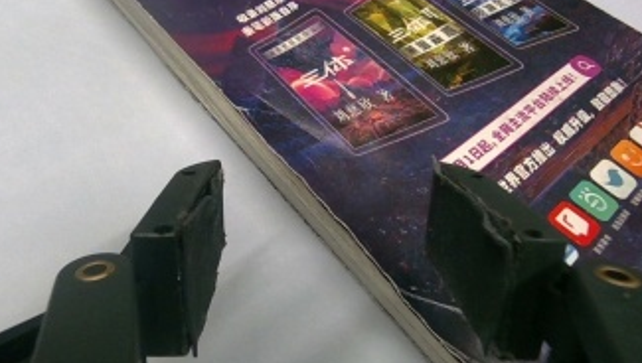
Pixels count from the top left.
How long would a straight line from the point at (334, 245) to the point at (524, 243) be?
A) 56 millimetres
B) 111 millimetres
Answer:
A
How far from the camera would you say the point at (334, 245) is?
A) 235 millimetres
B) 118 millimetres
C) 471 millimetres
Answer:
B
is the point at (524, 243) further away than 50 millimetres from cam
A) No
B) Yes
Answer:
B
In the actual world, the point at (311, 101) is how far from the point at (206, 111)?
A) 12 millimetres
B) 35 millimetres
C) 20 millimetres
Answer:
B
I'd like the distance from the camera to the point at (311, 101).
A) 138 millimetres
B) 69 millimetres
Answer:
A
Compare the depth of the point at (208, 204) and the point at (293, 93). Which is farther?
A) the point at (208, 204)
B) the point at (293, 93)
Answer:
B
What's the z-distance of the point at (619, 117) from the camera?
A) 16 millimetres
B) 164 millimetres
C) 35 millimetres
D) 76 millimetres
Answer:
B
